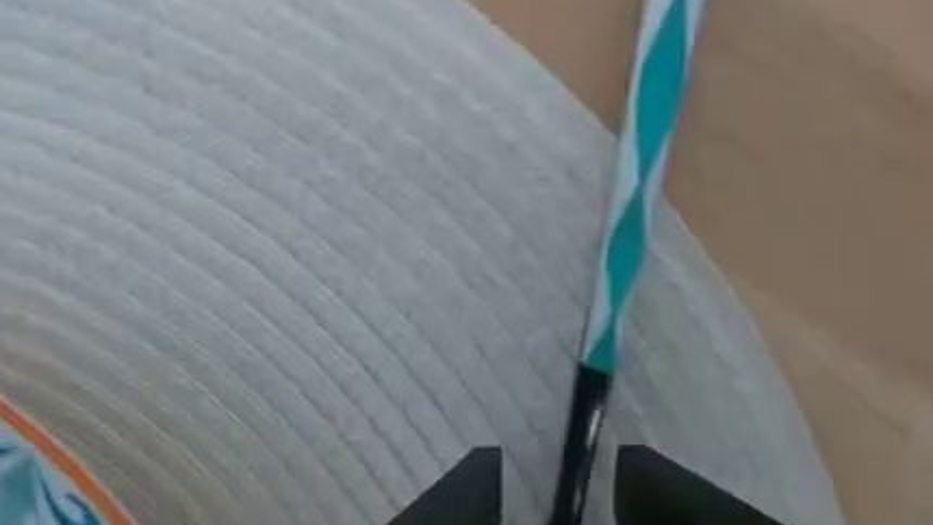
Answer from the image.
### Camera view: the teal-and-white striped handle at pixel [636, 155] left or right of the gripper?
right

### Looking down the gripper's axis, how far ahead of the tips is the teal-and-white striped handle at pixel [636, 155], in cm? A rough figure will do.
2

